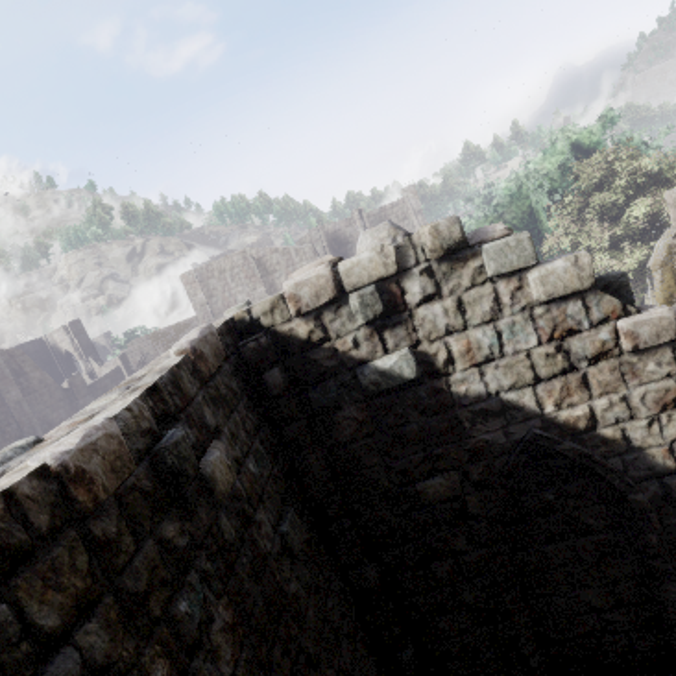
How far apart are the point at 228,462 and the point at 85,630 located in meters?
2.34

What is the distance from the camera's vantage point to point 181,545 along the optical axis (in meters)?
3.83

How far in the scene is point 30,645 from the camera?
7.65 ft

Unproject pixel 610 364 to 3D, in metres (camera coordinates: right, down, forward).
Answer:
(3.16, 0.35, 6.96)

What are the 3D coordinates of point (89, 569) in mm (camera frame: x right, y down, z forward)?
(-1278, 1190, 2857)

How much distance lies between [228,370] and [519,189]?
112 ft

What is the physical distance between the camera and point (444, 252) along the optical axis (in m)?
6.79

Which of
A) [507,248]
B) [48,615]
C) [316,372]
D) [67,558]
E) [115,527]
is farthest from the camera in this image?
[316,372]

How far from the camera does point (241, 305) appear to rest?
7641 mm

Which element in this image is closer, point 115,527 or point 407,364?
point 115,527

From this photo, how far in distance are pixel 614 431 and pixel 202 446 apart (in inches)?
197

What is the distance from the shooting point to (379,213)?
57.2 m

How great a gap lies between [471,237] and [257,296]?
43.2m

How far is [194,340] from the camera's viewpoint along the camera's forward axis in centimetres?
534

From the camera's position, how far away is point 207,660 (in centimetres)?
359

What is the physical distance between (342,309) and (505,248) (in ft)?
6.32

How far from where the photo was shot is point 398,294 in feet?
23.1

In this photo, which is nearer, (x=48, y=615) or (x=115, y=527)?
(x=48, y=615)

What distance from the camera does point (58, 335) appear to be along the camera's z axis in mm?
54072

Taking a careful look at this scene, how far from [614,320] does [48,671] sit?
6.49m

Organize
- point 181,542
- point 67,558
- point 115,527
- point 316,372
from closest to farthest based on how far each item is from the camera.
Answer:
point 67,558 → point 115,527 → point 181,542 → point 316,372

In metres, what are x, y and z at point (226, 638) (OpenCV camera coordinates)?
(-0.80, 2.15, 3.93)

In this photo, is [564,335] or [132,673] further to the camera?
[564,335]
